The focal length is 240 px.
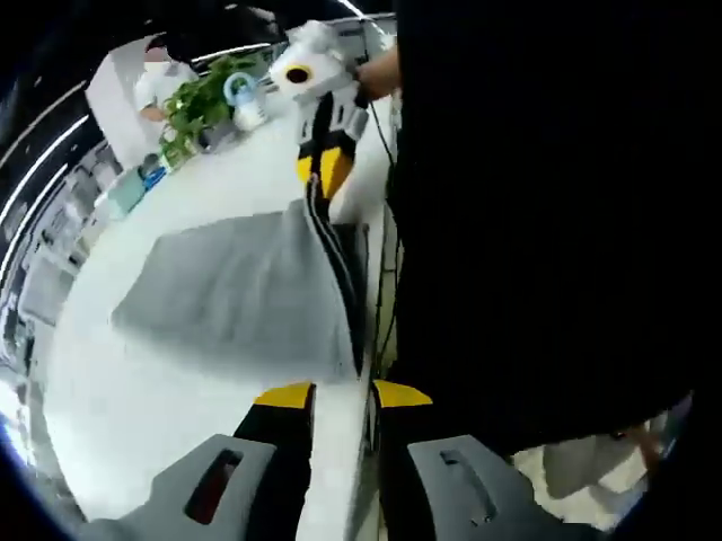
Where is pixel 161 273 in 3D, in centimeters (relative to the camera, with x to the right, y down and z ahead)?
(-28.5, -0.2, 27.6)

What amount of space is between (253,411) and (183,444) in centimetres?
17.0

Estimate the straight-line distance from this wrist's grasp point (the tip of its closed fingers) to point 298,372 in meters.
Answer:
0.06

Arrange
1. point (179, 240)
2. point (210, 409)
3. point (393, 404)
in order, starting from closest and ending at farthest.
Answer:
point (393, 404) < point (210, 409) < point (179, 240)

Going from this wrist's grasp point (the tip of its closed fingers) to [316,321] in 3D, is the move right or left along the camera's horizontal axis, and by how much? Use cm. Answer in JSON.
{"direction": "left", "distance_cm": 2.5}

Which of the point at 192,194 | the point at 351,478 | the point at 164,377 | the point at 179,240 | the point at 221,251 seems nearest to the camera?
the point at 351,478

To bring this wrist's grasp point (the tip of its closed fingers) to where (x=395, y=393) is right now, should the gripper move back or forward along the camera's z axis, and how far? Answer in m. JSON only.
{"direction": "back", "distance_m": 0.035}

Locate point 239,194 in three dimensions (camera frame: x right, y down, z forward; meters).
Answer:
(-0.177, -0.126, 0.334)

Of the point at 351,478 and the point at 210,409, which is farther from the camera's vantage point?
the point at 210,409

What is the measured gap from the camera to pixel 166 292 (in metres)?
0.25

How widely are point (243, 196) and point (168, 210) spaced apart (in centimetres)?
26.5

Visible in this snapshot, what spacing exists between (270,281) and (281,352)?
7.0 cm

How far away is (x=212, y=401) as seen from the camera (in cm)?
15.9

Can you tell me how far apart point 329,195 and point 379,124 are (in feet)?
0.93

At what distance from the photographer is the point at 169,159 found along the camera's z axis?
0.57 m

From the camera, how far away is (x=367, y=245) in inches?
8.49

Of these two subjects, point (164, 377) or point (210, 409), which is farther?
point (164, 377)

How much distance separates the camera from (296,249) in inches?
8.72

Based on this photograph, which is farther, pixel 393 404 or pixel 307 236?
pixel 307 236

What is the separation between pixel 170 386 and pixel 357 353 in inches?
7.89

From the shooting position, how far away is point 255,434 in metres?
0.06

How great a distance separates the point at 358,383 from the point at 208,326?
15.4 centimetres

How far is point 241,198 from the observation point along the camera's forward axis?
32.4 cm

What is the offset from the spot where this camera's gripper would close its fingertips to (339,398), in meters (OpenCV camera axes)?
(-0.006, 0.034, 0.023)

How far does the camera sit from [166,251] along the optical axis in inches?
11.82

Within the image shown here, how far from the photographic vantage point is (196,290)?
0.761 feet

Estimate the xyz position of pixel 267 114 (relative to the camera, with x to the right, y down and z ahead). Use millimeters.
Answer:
(-290, -555, 656)
